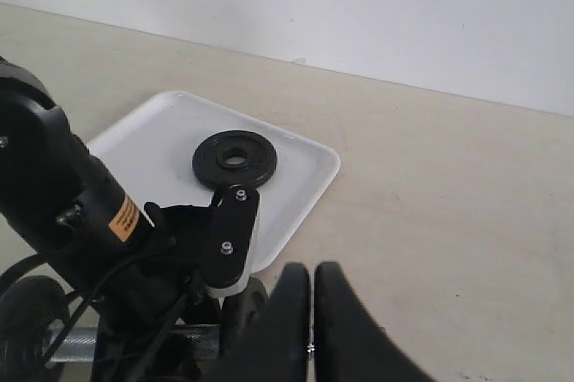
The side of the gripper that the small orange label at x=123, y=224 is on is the left.
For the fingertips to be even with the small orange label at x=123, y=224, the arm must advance 5.7 in.
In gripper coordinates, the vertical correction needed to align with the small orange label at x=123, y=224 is 2.2 in down.
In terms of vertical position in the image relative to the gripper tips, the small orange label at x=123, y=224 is further up.
